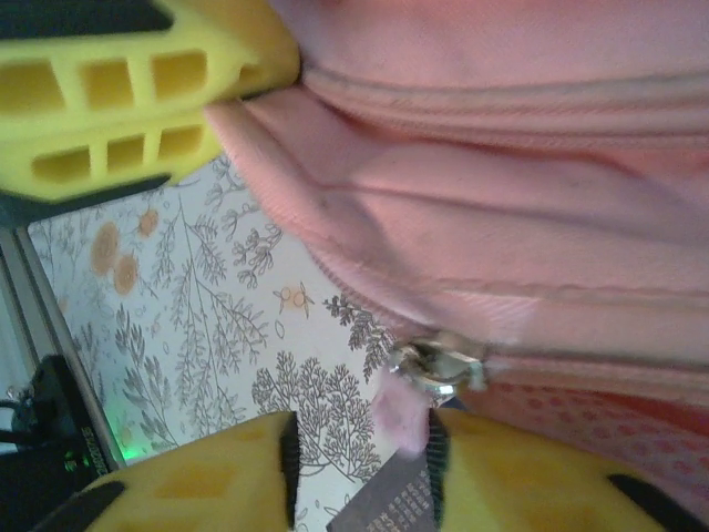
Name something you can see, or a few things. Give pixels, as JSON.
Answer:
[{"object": "metal zip slider", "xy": [438, 364]}]

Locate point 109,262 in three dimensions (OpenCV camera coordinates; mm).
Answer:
(-178, -3, 306)

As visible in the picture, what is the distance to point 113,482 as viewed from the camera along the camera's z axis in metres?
0.063

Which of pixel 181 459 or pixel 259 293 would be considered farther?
pixel 259 293

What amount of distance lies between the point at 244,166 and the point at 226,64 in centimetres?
1.9

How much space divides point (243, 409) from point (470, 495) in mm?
160

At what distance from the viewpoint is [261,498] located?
69 millimetres

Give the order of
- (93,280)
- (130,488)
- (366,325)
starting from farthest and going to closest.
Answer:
1. (93,280)
2. (366,325)
3. (130,488)

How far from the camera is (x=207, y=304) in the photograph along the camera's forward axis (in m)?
0.237

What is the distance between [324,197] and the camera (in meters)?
0.083

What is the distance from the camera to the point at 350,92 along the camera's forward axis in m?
0.094

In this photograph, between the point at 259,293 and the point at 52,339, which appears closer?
the point at 259,293

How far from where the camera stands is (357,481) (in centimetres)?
16.7

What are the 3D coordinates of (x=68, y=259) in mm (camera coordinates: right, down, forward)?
(-233, -5, 344)

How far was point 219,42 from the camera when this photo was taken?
7.5 cm

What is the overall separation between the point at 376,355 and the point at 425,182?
10.2cm

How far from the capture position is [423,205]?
0.084 metres

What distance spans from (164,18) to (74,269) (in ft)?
1.089
